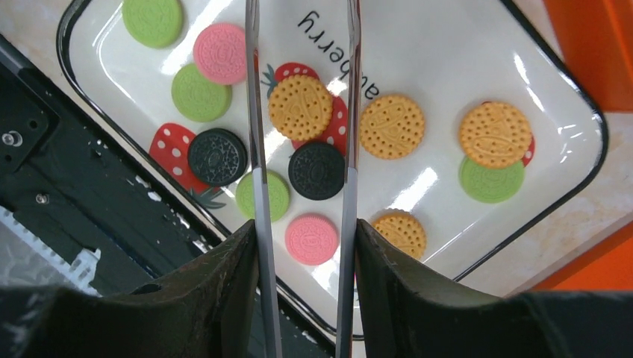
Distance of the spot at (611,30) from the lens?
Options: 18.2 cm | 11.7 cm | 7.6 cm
18.2 cm
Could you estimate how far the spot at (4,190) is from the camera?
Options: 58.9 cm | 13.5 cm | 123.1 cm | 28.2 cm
28.2 cm
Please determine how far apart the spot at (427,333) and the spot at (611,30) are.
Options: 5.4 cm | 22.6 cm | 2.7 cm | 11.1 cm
22.6 cm
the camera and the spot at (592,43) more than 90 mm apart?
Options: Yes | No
Yes
